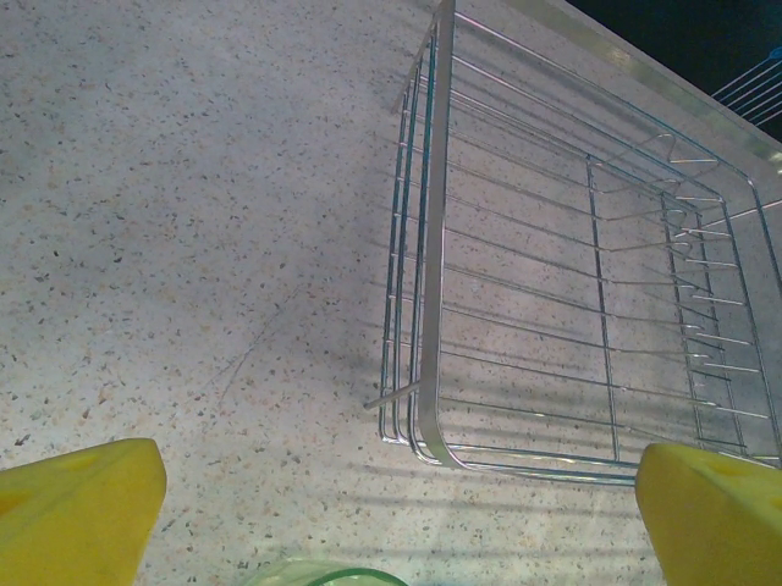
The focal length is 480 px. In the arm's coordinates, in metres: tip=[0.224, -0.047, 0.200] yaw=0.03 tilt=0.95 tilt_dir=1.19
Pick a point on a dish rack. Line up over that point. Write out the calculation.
Dish rack: pixel (568, 326)
Where the gripper would land: (225, 471)
Gap right in the picture ~ 0.268 m
Gap up in the picture ~ 0.119 m
Picture right, in the arm's axes = (cos(yaw), sin(yaw)) = (cos(0.03), sin(0.03)) = (1.000, 0.030)
Picture up, in the arm's axes = (-sin(yaw), cos(yaw)) = (-0.030, 1.000)
Move = gap right * picture right + gap up * picture up = 0.268 * (1.000, 0.030) + 0.119 * (-0.030, 1.000) = (0.264, 0.127) m
Goal = tip + move = (0.224, -0.047) + (0.264, 0.127) = (0.488, 0.080) m
Distance to move = sqrt(0.264**2 + 0.127**2) = 0.293 m
Lined up before the move (within 0.02 m)? 0.293 >= 0.02, so no
